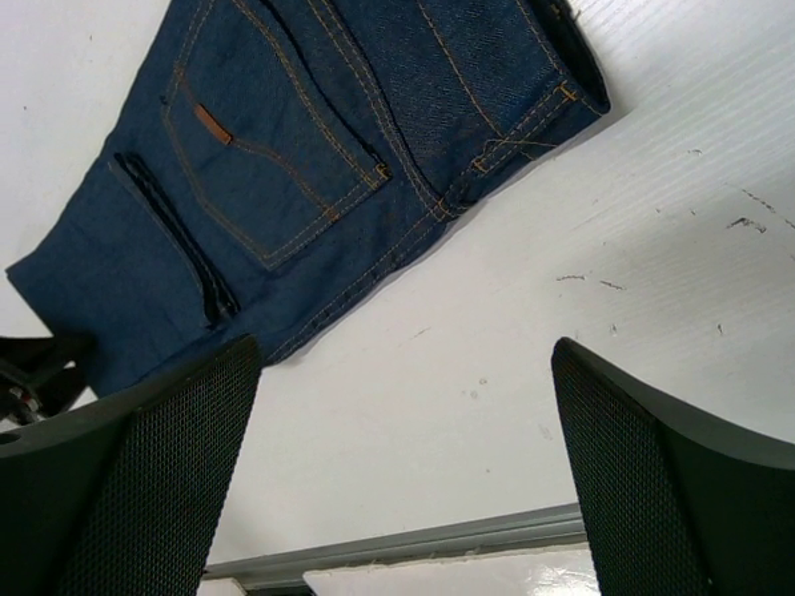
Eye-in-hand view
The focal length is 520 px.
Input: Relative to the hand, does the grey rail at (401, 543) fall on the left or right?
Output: left
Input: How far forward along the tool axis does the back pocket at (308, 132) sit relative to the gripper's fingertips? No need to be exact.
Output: about 7 in
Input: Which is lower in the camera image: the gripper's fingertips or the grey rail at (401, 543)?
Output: the grey rail at (401, 543)
